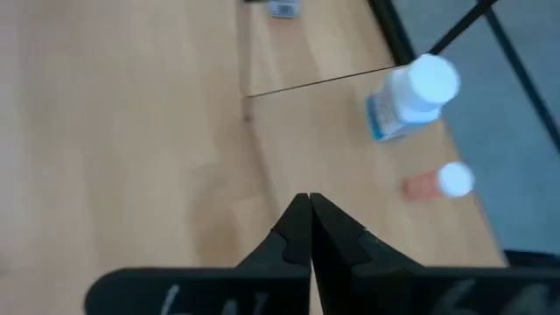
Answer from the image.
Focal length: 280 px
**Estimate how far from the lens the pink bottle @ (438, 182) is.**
Approximately 8.6 in

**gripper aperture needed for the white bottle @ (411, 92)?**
Approximately 2.0 in

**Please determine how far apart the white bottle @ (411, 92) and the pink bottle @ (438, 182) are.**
Approximately 2.9 in

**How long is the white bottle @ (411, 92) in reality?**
Approximately 3.3 in

